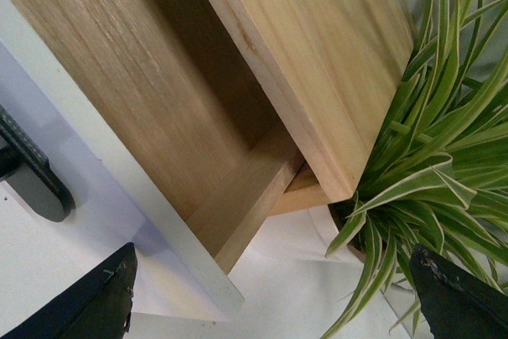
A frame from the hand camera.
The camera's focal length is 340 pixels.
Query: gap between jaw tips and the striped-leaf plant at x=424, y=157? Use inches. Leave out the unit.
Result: 7.3
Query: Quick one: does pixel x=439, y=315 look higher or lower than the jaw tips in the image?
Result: lower
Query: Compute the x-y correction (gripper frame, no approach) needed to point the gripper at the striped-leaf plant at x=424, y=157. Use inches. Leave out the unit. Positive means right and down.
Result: [4.8, 1.4]
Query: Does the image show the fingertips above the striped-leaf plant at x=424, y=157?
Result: no
